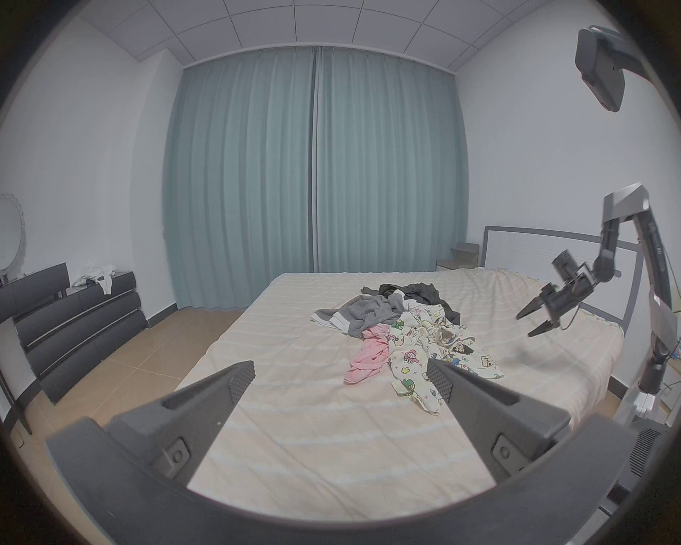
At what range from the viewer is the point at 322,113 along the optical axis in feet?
4.589

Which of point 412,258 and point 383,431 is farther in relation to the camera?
point 412,258

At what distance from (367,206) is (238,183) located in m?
1.230

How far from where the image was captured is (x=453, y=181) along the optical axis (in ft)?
5.639

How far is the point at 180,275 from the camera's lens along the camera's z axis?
1.592m

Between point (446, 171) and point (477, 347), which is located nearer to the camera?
point (477, 347)

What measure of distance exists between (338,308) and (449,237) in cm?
173.7

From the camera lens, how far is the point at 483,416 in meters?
0.047

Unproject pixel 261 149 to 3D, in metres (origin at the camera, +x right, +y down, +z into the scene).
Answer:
(-0.724, -1.131, 1.422)

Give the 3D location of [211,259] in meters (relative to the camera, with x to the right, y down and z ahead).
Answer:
(-1.276, -0.126, 1.608)

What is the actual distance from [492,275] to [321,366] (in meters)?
1.340

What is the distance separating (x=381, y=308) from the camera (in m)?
0.580

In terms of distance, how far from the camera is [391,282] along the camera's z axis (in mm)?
1254

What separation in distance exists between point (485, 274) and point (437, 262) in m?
0.796

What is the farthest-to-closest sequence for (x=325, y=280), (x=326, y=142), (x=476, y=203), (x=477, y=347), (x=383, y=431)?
1. (x=476, y=203)
2. (x=326, y=142)
3. (x=325, y=280)
4. (x=477, y=347)
5. (x=383, y=431)

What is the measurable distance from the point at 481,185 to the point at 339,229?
159.6 centimetres

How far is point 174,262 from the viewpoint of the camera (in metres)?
1.551

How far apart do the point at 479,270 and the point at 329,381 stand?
4.860 ft

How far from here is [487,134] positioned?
1270 millimetres

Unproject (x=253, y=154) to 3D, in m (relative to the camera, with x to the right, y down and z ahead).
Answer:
(-0.796, -1.089, 1.420)

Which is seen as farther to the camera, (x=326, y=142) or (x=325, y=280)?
(x=326, y=142)

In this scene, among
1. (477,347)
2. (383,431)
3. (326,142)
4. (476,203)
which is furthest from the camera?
(476,203)

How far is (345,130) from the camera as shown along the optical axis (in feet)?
4.817
